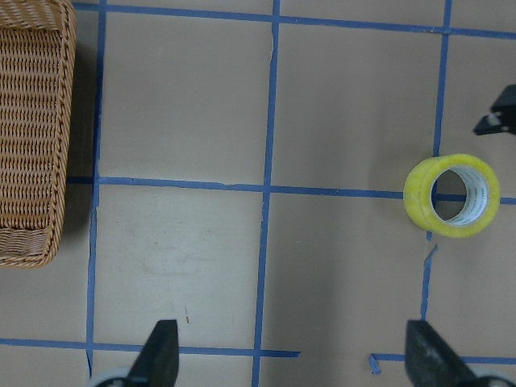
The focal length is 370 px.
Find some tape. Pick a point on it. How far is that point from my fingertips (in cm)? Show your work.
Where the fingertips would meet: pixel (289, 329), depth ≈ 16.0 cm
Tape: pixel (479, 211), depth ≈ 50.3 cm
Ahead = object depth - fingertip depth = 50.3 - 16.0 = 34.3 cm
Right of the fingertips ≈ 28.3 cm
Down from the fingertips ≈ -3.5 cm
Distance = sqrt(ahead^2 + right^2 + down^2) = sqrt(34.3^2 + 28.3^2 + (-3.5)^2) = 44.6 cm
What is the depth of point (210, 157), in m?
0.527
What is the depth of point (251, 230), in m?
0.533
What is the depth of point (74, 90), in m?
0.517
